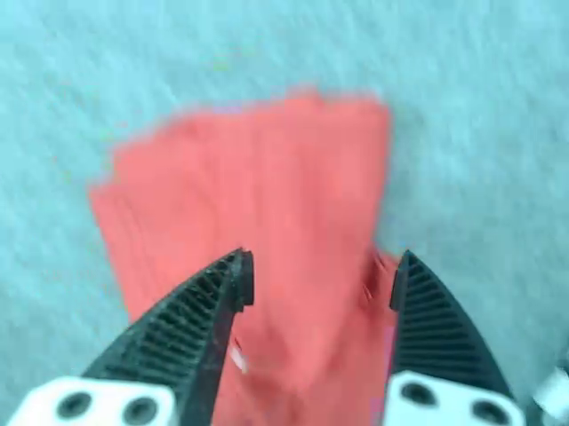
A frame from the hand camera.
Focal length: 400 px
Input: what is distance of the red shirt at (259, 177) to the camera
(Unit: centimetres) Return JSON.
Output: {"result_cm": 19.9}
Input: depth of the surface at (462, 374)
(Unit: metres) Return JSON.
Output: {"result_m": 0.083}
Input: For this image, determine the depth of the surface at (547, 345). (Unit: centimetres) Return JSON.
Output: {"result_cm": 21.7}
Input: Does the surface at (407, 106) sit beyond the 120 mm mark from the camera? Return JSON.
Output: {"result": true}
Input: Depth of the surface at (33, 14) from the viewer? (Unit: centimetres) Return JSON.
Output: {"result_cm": 18.9}
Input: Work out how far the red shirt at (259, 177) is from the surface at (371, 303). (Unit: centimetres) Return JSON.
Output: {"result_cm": 8.3}
